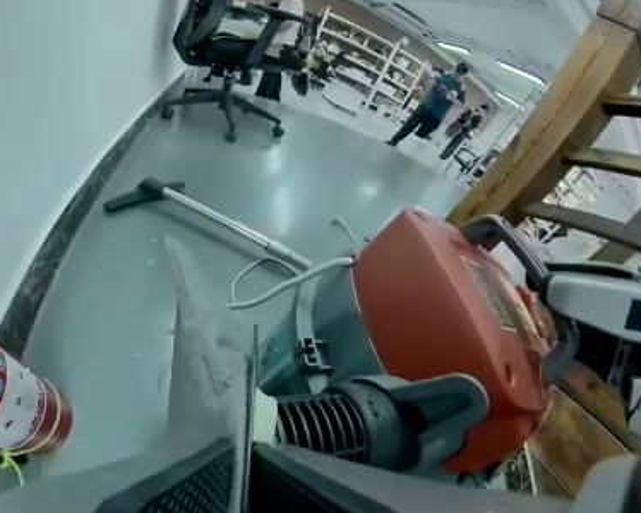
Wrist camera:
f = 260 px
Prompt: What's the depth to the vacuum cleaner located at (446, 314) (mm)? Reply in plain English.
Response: The z-distance from the camera to the vacuum cleaner located at (446, 314) is 149 mm.

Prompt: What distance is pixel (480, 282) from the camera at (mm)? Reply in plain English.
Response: Pixel (480, 282) appears at a camera distance of 195 mm.

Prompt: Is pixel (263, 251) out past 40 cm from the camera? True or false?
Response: True

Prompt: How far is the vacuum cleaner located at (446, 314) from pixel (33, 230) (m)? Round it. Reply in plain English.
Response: The vector from the vacuum cleaner located at (446, 314) to pixel (33, 230) has a length of 0.64 m.

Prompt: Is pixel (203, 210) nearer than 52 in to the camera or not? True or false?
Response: True

